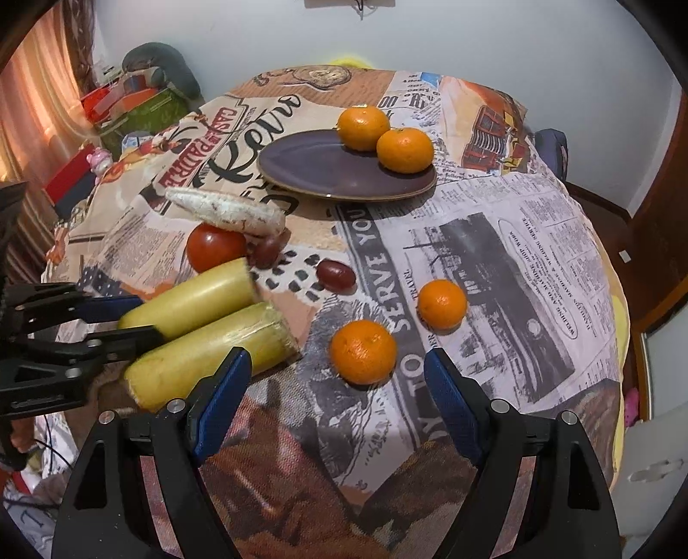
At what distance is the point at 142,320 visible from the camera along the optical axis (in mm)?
137

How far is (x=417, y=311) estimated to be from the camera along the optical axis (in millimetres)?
180

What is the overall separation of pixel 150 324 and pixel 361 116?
0.988 ft

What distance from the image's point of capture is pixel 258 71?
3.346 feet

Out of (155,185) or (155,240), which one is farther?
(155,185)

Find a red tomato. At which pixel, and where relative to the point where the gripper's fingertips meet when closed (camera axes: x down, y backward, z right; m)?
(215, 247), offset (-0.062, -0.042, -0.085)

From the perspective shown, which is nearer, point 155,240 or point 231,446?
point 231,446

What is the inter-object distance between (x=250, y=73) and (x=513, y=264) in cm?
151.7

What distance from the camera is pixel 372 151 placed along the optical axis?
0.975 feet

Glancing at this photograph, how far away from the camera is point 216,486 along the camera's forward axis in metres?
0.099

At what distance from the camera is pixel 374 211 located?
9.05 inches

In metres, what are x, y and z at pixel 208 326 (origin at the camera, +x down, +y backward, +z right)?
(0.024, -0.140, -0.073)

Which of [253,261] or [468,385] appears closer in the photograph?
[468,385]

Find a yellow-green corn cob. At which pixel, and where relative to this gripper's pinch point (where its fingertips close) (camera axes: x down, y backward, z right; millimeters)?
[194,297], offset (-29, -18, -89)

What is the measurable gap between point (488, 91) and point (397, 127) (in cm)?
29.6

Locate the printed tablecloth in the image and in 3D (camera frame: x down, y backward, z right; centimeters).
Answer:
(516, 258), at (-2.3, -19.6, 16.0)

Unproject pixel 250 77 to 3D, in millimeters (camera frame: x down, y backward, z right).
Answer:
(-1113, -1048, -462)

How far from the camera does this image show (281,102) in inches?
15.14

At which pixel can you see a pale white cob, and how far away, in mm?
(228, 209), 165 mm

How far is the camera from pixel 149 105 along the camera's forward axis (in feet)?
3.003

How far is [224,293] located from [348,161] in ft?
0.707

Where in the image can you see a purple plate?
(318, 168)
